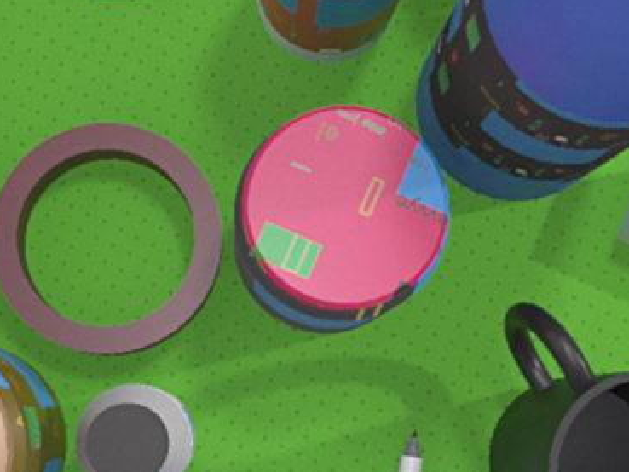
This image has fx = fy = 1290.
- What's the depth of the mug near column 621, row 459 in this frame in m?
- Roughly 0.562 m from the viewpoint.
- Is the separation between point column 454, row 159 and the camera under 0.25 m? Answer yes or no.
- No
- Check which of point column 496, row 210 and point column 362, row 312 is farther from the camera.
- Probably point column 496, row 210.
